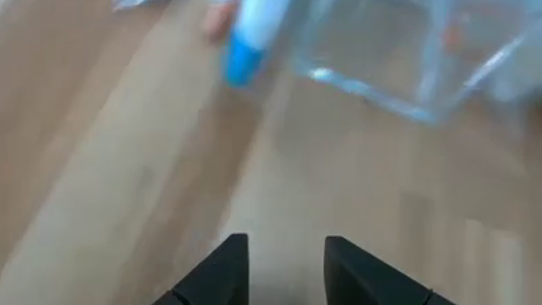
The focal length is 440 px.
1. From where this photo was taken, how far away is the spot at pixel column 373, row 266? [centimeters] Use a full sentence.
From where the picture was taken, the spot at pixel column 373, row 266 is about 8.6cm away.
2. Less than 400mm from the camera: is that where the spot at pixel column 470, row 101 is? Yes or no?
Yes.
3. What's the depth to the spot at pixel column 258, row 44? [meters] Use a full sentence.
The camera is separated from the spot at pixel column 258, row 44 by 0.130m.
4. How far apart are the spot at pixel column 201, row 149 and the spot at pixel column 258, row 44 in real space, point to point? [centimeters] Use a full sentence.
As the crow flies, the spot at pixel column 201, row 149 to the spot at pixel column 258, row 44 is 3.4cm.
